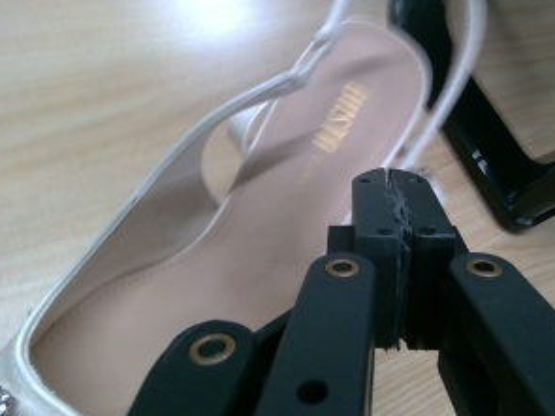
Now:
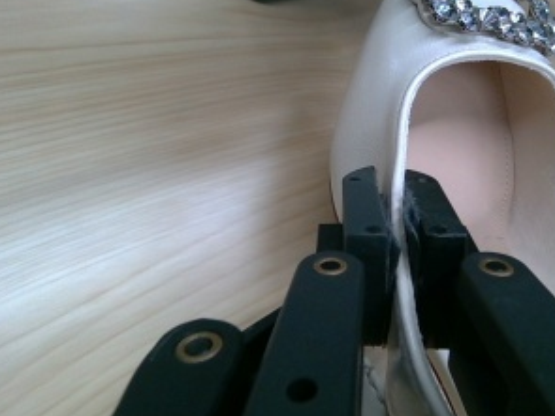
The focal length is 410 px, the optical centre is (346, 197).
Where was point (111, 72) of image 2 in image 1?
hidden
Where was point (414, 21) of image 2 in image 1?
out of view
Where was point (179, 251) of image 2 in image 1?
out of view
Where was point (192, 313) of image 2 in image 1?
out of view
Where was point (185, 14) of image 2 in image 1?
hidden
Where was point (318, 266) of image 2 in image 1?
on the gripper
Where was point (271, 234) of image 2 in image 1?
out of view
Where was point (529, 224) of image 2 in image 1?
out of view
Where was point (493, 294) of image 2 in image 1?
on the gripper
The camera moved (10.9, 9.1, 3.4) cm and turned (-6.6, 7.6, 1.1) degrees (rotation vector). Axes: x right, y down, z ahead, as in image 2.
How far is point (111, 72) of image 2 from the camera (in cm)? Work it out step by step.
Match in image 1: hidden, so can't triangulate
Estimated depth ≈ 16.5 cm
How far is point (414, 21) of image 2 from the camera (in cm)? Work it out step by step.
Match in image 1: out of view, so can't triangulate
Estimated depth ≈ 12.0 cm
